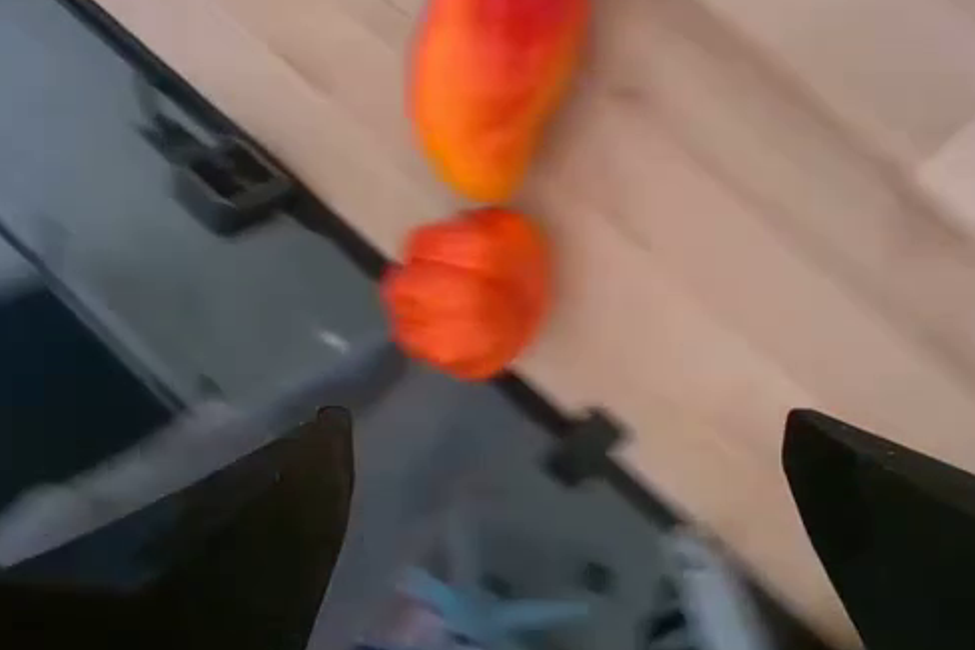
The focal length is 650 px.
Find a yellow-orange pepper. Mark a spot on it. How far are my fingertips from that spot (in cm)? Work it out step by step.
Where the fingertips would meet: pixel (580, 432), depth ≈ 10.9 cm
Yellow-orange pepper: pixel (508, 5), depth ≈ 22.5 cm
Ahead = object depth − fingertip depth = 22.5 − 10.9 = 11.6 cm
Right of the fingertips ≈ -1.4 cm
Down from the fingertips ≈ -13.0 cm
Straight-line distance = √(ahead² + right² + down²) = √(11.6² + (-1.4)² + (-13.0)²) = 17.5 cm
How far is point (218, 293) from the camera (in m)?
1.81
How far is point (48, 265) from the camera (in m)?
2.20
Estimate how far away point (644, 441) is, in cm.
34.3
